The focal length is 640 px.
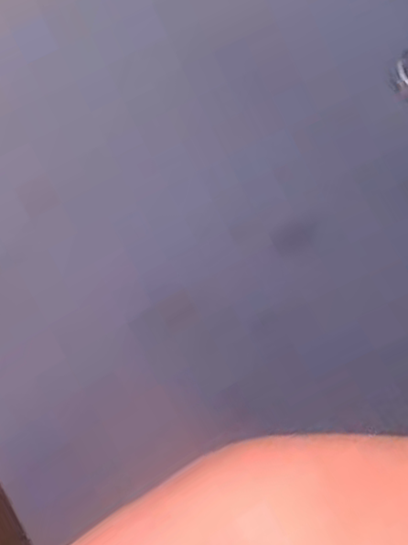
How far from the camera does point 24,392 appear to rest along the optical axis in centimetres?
63.4

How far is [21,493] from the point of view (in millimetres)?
602

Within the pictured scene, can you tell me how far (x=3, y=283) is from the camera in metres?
0.646

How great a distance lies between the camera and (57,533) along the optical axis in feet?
1.982

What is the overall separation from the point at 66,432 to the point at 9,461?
0.061 metres

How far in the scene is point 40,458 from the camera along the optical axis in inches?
24.60

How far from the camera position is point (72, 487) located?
2.075 ft

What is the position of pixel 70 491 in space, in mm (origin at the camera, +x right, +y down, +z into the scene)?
(-126, 203, 629)

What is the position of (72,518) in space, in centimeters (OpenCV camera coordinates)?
(-12.1, 22.3, 61.7)

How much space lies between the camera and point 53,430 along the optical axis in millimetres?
641

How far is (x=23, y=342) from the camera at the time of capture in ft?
2.120

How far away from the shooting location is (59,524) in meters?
0.609

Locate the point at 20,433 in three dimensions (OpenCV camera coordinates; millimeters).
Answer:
(-173, 149, 621)
